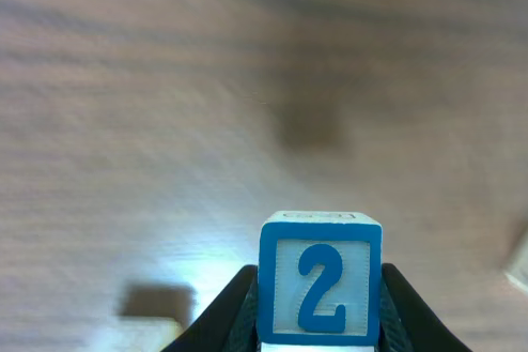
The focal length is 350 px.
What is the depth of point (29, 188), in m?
0.153
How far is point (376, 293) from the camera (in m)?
0.081
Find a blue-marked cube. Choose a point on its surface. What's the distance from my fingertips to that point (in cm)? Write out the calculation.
Where the fingertips would meet: pixel (310, 282), depth ≈ 9.5 cm
Blue-marked cube: pixel (320, 245), depth ≈ 8.1 cm
Ahead = object depth - fingertip depth = 8.1 - 9.5 = -1.4 cm
Right of the fingertips ≈ 0.2 cm
Down from the fingertips ≈ -1.4 cm
Total distance = √(ahead² + right² + down²) = √((-1.4)² + 0.2² + (-1.4)²) = 2.0 cm
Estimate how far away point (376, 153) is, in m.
0.161
